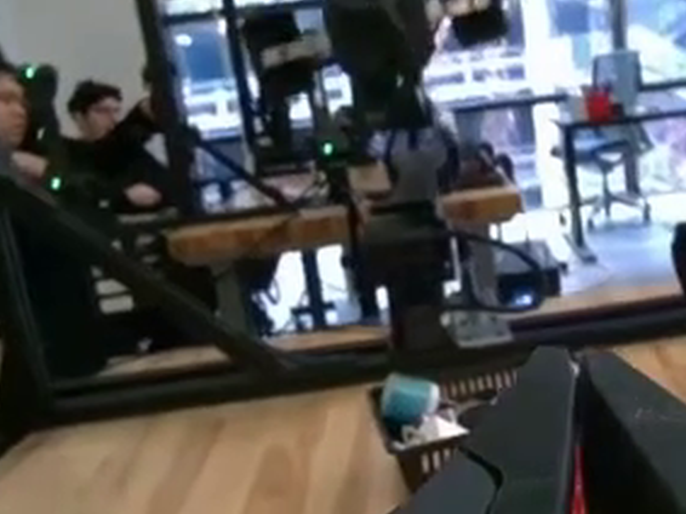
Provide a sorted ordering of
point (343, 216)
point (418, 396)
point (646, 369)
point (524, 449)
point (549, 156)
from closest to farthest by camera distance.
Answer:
point (524, 449) < point (418, 396) < point (646, 369) < point (343, 216) < point (549, 156)

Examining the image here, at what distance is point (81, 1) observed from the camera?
3.717 meters

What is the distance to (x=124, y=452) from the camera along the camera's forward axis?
2.285 ft

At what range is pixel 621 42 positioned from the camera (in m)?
4.024

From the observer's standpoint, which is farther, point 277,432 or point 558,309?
point 558,309

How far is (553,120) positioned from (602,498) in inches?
167.68

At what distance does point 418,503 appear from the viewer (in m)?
0.065

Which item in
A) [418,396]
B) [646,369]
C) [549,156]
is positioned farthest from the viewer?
[549,156]

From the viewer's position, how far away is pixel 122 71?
374.7 centimetres

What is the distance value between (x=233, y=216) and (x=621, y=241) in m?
2.551

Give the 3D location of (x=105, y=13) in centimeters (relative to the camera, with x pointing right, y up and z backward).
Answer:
(-100.0, 106.1, -371.2)

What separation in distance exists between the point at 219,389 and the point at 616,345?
371 millimetres

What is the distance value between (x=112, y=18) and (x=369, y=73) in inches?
134.89

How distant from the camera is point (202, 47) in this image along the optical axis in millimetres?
3797

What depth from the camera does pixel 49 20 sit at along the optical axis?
3749 millimetres

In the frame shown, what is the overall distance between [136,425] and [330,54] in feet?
1.244

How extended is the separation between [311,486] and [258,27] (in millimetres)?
327

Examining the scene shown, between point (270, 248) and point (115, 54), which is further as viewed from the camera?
point (115, 54)

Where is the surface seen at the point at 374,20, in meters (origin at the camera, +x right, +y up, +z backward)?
(0.022, 0.154, -0.520)

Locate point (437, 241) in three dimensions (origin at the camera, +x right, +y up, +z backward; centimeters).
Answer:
(8.6, 1.4, -70.0)

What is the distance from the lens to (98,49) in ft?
12.284

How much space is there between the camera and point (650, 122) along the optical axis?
4033 mm

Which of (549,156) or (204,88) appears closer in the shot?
(204,88)
